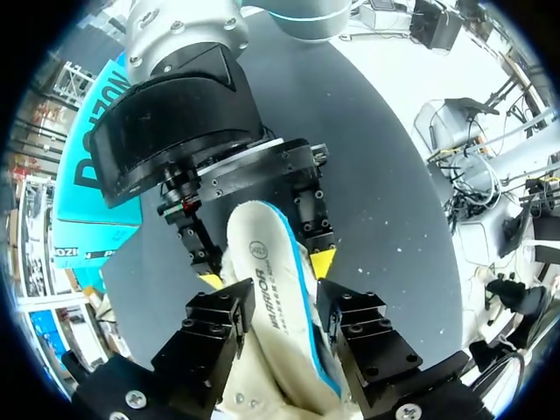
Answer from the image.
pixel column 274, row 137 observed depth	18 cm
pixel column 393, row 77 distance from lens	83 cm
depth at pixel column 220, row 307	8 cm
